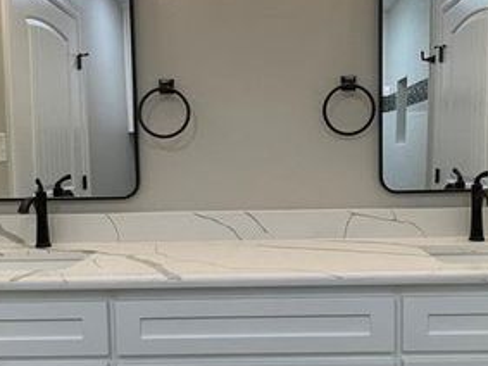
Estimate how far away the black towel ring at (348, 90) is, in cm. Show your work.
Edges: (348, 75), (348, 138)
Physical span: about 21.4 cm
Span in the image = 138 - 75 = 63 px
Focal length: about 540 px
Depth = focal length * physical span / span in the image = 540 * 21.4 / 63 = 183.4 cm
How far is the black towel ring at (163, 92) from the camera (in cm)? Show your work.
Edges: (163, 78), (163, 140)
Physical span: about 21.0 cm
Span in the image = 140 - 78 = 62 px
Depth = focal length * physical span / span in the image = 540 * 21.0 / 62 = 182.9 cm
